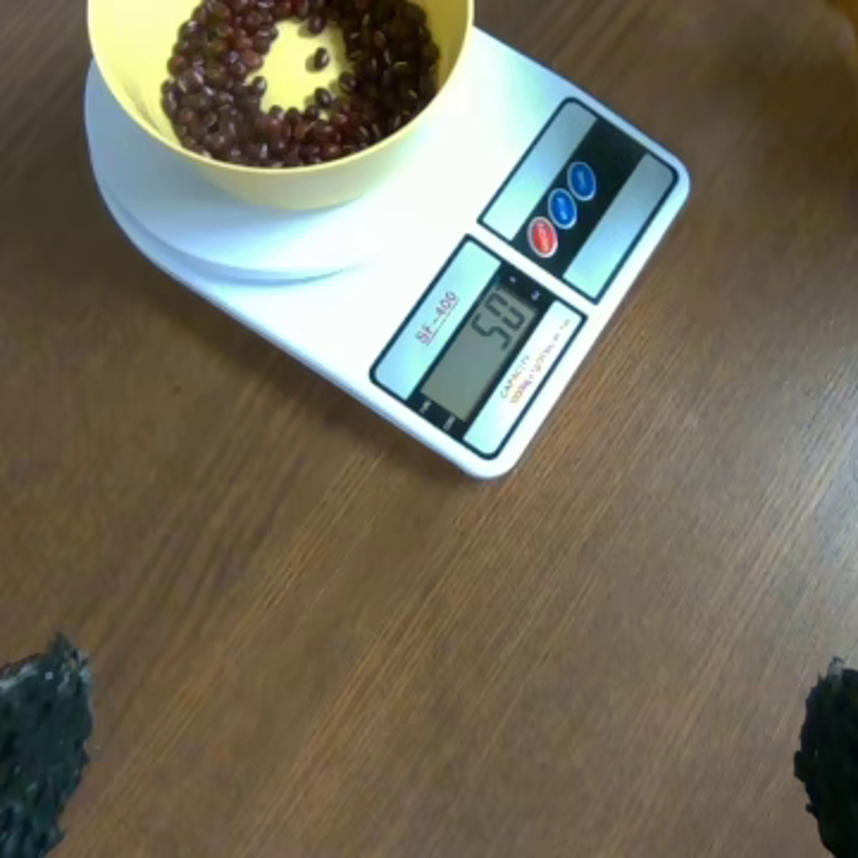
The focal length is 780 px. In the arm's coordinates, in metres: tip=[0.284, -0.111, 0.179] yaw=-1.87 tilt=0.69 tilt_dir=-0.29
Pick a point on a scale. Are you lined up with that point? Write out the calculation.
Scale: pixel (439, 289)
Going straight down, the gripper lands at: (456, 647)
Gap right in the picture ≈ -0.008 m
Gap up in the picture ≈ 0.128 m
Picture right, in the arm's axes = (cos(yaw), sin(yaw)) = (cos(-1.87), sin(-1.87)) = (-0.295, -0.956)
Picture up, in the arm's axes = (-sin(yaw), cos(yaw)) = (0.956, -0.295)
Move = gap right × picture right + gap up × picture up = -0.008 × (-0.295, -0.956) + 0.128 × (0.956, -0.295) = (0.125, -0.030) m
Goal = tip + move = (0.284, -0.111) + (0.125, -0.030) = (0.409, -0.141) m
Distance to move = √(0.125² + (-0.030)²) = 0.129 m
Lined up (within 0.02 m)? 0.129 ≥ 0.02, so no
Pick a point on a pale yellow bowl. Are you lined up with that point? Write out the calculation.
Pale yellow bowl: pixel (301, 189)
Going straight down, the gripper lands at: (456, 647)
Gap right in the picture ≈ -0.050 m
Gap up in the picture ≈ 0.139 m
Picture right, in the arm's axes = (cos(yaw), sin(yaw)) = (cos(-1.87), sin(-1.87)) = (-0.295, -0.956)
Picture up, in the arm's axes = (-sin(yaw), cos(yaw)) = (0.956, -0.295)
Move = gap right × picture right + gap up × picture up = -0.050 × (-0.295, -0.956) + 0.139 × (0.956, -0.295) = (0.148, 0.007) m
Goal = tip + move = (0.284, -0.111) + (0.148, 0.007) = (0.432, -0.104) m
Distance to move = √(0.148² + 0.007²) = 0.148 m
Lined up (within 0.02 m)? 0.148 ≥ 0.02, so no
